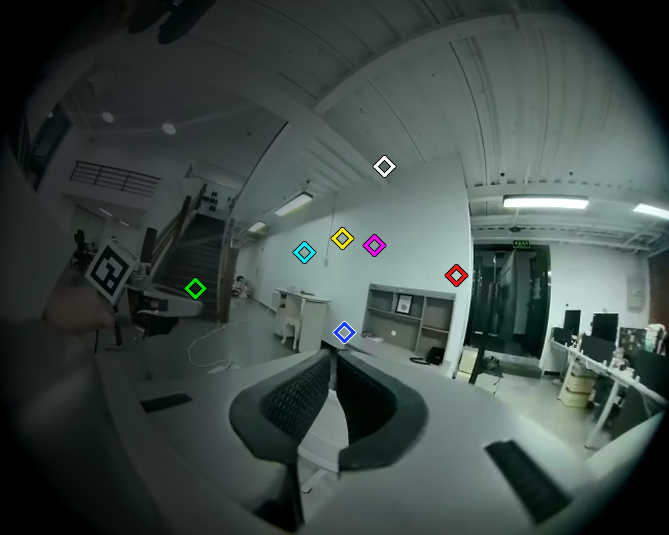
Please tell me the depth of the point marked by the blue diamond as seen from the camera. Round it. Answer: 2.1 m.
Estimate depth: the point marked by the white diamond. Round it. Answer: 1.8 m.
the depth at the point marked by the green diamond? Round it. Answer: 2.3 m.
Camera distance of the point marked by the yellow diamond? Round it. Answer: 2.4 m.
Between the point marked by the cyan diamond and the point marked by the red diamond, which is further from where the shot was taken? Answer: The point marked by the cyan diamond.
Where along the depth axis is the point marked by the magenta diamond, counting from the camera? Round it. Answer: 1.9 m.
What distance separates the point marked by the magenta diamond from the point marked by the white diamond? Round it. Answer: 1.1 m.
